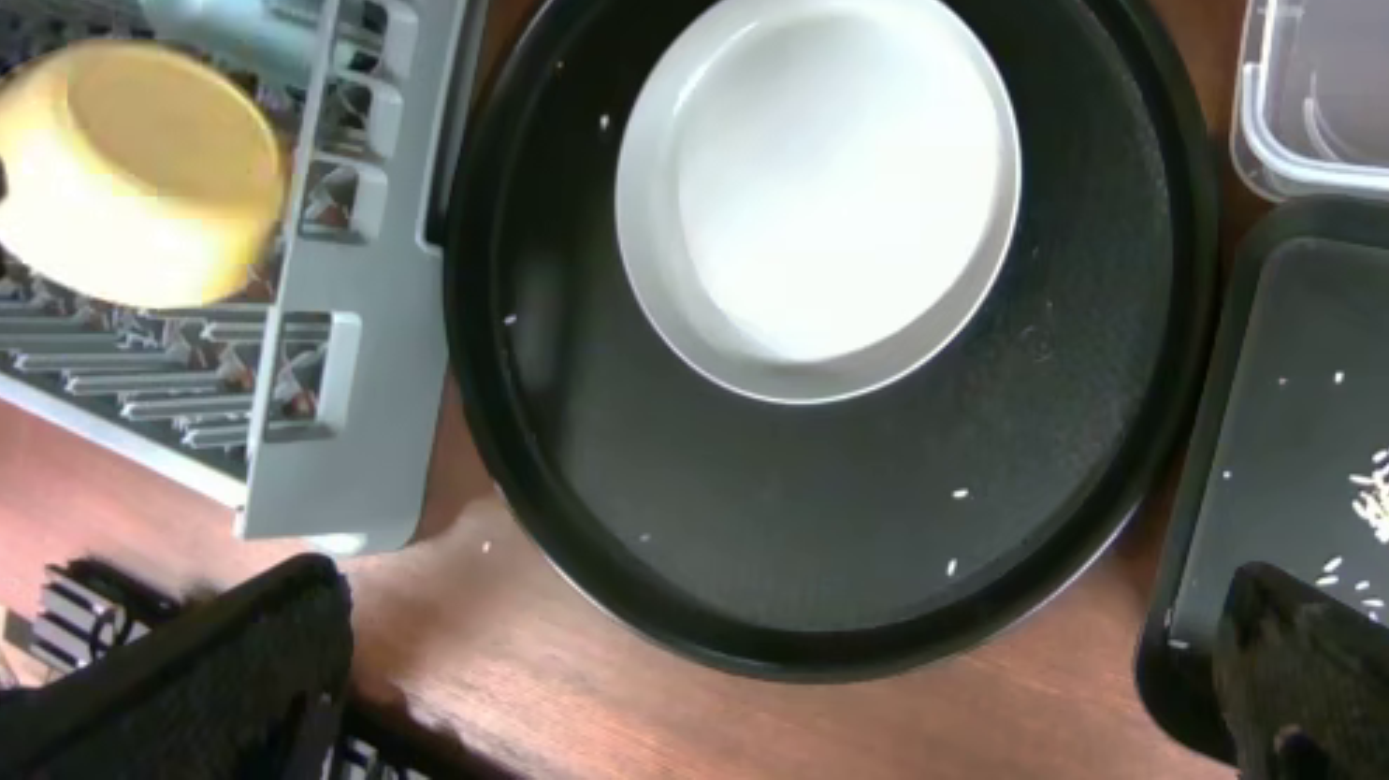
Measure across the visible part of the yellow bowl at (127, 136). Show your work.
Real size ≈ 11.4 cm
Edges: (79, 291), (168, 52)
Size in pixels = √((168 - 79)² + (291 - 52)²) = 255 px
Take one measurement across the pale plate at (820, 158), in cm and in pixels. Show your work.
Real size ≈ 18.2 cm
Edges: (615, 185), (1017, 185)
Size in pixels = 1017 - 615 = 402 px
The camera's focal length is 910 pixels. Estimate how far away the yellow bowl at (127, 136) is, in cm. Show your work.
Distance from the camera = focal length · real size / size in pixels = 910 · 11.4 / 255 = 40.7 cm
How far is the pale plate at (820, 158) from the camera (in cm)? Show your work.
Distance from the camera = focal length · real size / size in pixels = 910 · 18.2 / 402 = 41.2 cm
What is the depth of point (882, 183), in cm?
39.5
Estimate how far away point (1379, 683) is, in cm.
7.0
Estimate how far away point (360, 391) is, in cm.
45.1
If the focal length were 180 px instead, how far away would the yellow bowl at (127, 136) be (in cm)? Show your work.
Distance from the camera = focal length · real size / size in pixels = 180 · 11.4 / 255 = 8.0 cm
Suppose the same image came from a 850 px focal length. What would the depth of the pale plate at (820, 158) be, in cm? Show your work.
Distance from the camera = focal length · real size / size in pixels = 850 · 18.2 / 402 = 38.5 cm
